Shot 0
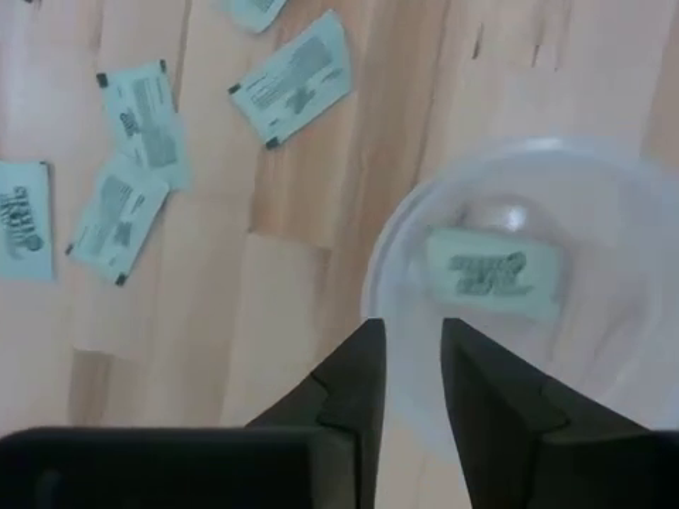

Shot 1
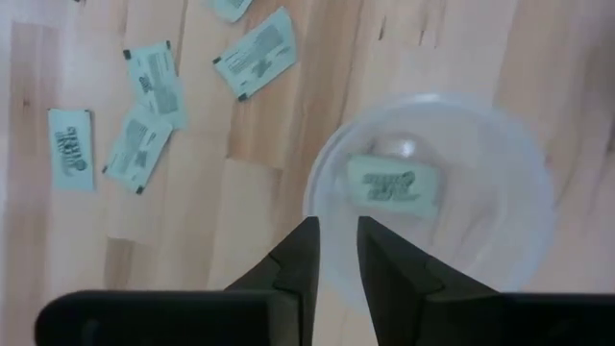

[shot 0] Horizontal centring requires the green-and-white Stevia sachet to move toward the right.
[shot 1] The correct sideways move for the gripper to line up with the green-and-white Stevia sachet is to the left.
